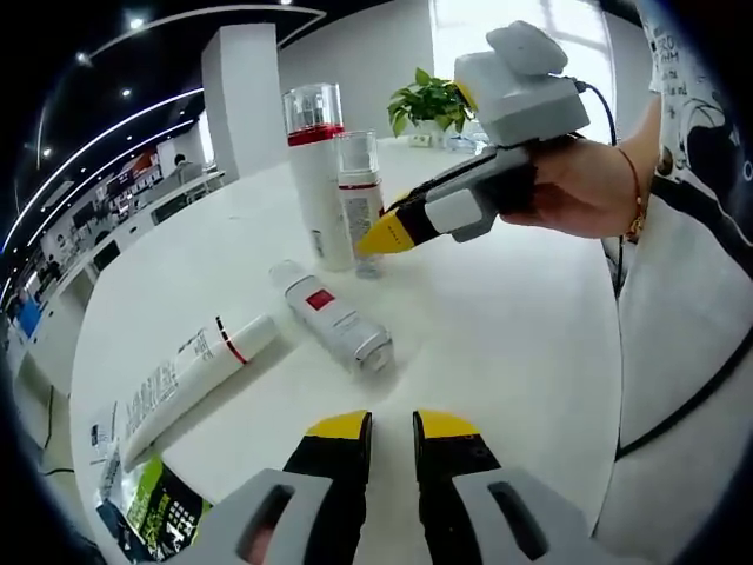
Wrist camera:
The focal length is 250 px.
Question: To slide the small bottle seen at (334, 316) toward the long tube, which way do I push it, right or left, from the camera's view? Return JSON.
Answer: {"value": "left"}

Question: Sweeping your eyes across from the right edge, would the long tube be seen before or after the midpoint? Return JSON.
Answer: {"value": "after"}

